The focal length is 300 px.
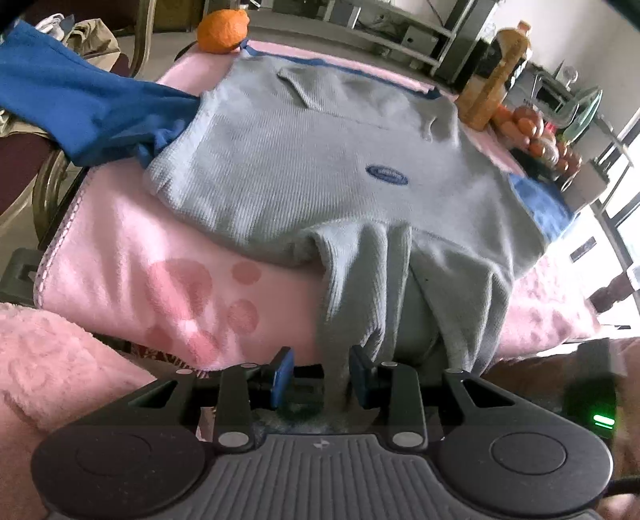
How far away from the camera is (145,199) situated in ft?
0.704

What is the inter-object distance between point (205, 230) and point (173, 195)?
4.1 centimetres

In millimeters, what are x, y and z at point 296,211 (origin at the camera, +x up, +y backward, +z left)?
(59, -251, 22)

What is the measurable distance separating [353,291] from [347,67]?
1.657ft

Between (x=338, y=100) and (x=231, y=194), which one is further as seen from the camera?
(x=338, y=100)

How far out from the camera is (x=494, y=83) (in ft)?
1.405

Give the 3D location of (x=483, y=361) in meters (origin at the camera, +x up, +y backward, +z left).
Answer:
(-0.067, -0.216, -0.134)

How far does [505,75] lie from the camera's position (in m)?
0.402

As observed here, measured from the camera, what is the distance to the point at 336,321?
0.203 metres

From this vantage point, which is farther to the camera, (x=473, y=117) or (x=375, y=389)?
(x=473, y=117)

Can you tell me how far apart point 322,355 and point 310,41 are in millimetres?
2294

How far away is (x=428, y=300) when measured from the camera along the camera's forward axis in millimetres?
230

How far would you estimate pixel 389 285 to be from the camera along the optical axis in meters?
0.224

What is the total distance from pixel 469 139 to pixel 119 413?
596mm

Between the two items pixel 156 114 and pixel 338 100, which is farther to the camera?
pixel 338 100

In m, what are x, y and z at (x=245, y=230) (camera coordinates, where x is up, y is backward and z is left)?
(0.039, -0.228, 0.060)

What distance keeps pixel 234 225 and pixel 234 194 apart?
3.2 cm

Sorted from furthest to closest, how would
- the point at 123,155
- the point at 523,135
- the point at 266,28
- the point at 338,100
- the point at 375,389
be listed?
1. the point at 266,28
2. the point at 523,135
3. the point at 338,100
4. the point at 123,155
5. the point at 375,389

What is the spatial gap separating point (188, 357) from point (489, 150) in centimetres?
57.7

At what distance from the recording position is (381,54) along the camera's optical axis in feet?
6.050

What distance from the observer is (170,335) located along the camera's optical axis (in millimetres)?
183

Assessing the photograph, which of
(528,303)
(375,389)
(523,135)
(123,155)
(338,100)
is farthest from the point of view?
(523,135)

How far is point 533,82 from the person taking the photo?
1490 millimetres
